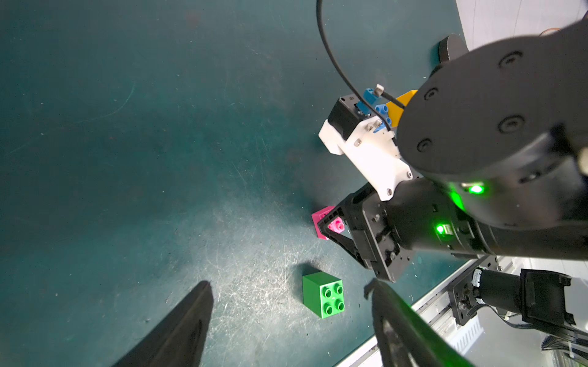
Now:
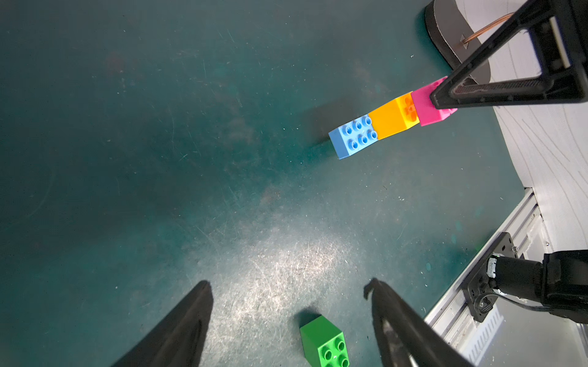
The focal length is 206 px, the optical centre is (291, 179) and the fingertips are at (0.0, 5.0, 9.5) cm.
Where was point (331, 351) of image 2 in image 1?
[331, 291]
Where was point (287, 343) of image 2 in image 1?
[290, 286]
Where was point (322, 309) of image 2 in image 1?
[323, 266]
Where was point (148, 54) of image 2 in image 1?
[218, 19]
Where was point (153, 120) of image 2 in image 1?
[213, 69]
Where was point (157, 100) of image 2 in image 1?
[218, 55]
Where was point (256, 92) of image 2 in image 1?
[295, 70]
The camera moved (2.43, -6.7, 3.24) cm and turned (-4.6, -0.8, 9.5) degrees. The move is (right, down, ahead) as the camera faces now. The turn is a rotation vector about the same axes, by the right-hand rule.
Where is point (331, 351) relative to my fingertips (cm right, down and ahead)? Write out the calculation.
Match in image 1: (331, 291)
Lens distortion: small
With the camera's turn undone = (331, 291) rotated by (4.6, 0.8, -9.5) degrees = (348, 263)
Shift in y = 263 - 351 = -88 px
Pixels from centre = 263 - 179 = 84 px
Depth = (focal length * move down - pixels from centre * move ahead) / shift = (206 * (-6.7) - 84 * 3.24) / (-88) = (-1380.2 - 272.16) / (-88) = -1652.36 / (-88) = 18.8 cm
Right of the camera: about 3.7 cm
Down from the camera: about 14.8 cm
From the fingertips = (right, down, depth) - fingertips = (3.7, 14.8, 18.8) - (0.0, 5.0, 9.5) = (3.7, 9.8, 9.3) cm
Between the fingers? no
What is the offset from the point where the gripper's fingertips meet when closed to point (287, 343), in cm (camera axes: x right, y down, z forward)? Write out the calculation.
Match in image 1: (290, 286)
Lens distortion: small
With the camera's turn undone = (290, 286) rotated by (4.6, 0.8, -9.5) degrees = (309, 264)
Shift in y = 264 - 343 = -79 px
Pixels from centre = 264 - 179 = 85 px
Depth = (focal length * move down - pixels from centre * move ahead) / shift = (206 * (-6.7) - 85 * 3.24) / (-79) = (-1380.2 - 275.4) / (-79) = -1655.6 / (-79) = 21.0 cm
Right of the camera: about -0.4 cm
Down from the camera: about 15.7 cm
From the fingertips = (right, down, depth) - fingertips = (-0.4, 15.7, 21.0) - (0.0, 5.0, 9.5) = (-0.4, 10.7, 11.5) cm
Between the fingers? no
